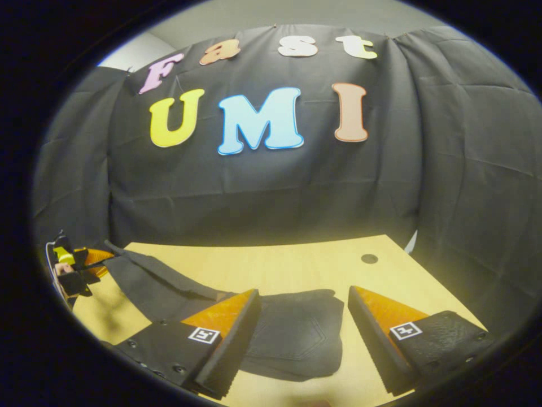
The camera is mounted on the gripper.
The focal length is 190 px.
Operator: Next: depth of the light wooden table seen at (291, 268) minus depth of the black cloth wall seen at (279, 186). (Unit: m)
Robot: -0.208 meters
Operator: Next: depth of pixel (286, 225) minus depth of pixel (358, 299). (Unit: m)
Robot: 0.601 meters
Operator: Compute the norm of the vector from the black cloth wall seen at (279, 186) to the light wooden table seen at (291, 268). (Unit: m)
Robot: 0.346 meters
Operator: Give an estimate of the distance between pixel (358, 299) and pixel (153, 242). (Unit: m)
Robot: 0.983 meters
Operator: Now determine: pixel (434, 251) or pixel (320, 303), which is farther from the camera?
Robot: Pixel (434, 251)
